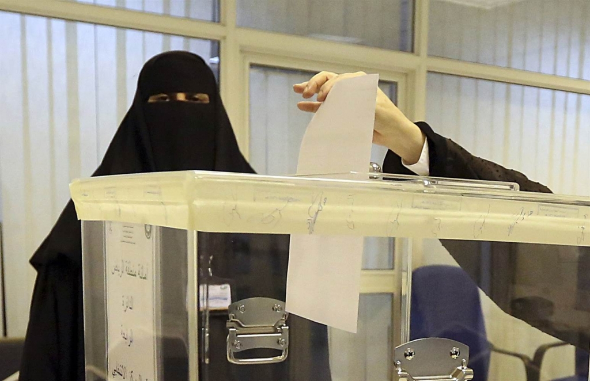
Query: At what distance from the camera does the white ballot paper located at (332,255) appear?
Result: About 89.7 cm from the camera.
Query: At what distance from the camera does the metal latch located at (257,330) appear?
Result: About 91.1 cm from the camera.
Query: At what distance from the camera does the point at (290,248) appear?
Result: About 90.9 cm from the camera.
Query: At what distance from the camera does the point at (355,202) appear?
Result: About 88.2 cm from the camera.
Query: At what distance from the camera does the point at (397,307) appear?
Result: About 96.2 cm from the camera.
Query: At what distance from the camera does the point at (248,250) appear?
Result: About 87.4 cm from the camera.
